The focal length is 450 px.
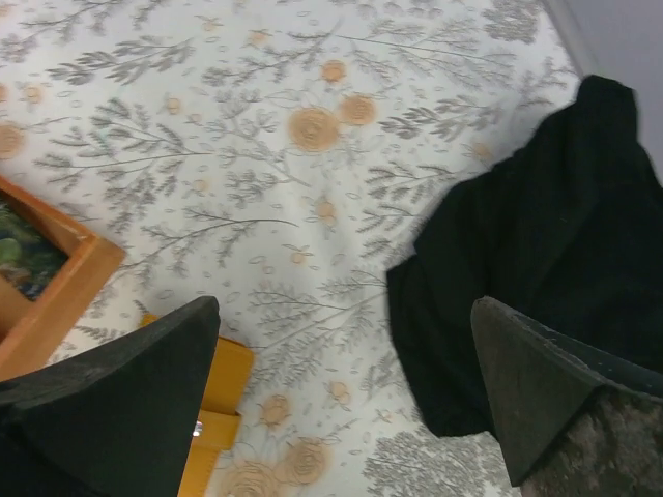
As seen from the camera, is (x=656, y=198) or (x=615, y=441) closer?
(x=615, y=441)

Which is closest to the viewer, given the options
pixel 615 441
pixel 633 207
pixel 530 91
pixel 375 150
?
pixel 615 441

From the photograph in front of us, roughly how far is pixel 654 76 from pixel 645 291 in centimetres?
25.3

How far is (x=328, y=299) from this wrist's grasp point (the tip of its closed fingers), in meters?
0.176

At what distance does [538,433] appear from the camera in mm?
97

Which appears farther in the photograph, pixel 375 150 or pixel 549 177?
pixel 375 150

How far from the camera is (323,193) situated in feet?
1.120

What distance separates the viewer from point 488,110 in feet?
1.227

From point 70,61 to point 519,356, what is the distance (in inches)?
14.85

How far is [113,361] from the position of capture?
0.298 feet

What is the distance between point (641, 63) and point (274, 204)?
35.1cm

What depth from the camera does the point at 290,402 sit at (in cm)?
30.5

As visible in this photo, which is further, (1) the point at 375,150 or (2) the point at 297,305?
(1) the point at 375,150

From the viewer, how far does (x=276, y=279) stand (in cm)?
32.3

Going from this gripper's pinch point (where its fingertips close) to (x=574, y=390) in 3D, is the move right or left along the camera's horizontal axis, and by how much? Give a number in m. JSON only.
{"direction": "right", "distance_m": 0.041}

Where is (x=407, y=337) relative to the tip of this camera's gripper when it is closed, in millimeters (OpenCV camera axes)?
(49, 42, 161)

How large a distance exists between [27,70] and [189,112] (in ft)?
0.395

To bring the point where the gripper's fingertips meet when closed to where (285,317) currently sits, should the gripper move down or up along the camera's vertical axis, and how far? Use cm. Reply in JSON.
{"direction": "down", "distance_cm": 2.9}

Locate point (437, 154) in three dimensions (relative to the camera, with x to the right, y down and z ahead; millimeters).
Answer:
(86, -75, 359)

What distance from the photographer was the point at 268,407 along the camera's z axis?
303 millimetres

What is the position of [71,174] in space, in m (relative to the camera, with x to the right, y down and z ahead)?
(-0.185, -0.053, 0.324)

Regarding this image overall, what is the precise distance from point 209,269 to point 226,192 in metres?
0.059

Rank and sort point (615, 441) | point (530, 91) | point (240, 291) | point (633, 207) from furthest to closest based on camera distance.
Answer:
1. point (530, 91)
2. point (240, 291)
3. point (633, 207)
4. point (615, 441)

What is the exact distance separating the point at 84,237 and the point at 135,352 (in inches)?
7.99

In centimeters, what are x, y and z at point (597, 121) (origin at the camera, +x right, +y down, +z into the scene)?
(15.7, -7.5, 25.9)

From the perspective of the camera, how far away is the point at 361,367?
31.5 centimetres

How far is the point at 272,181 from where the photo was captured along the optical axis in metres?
0.339
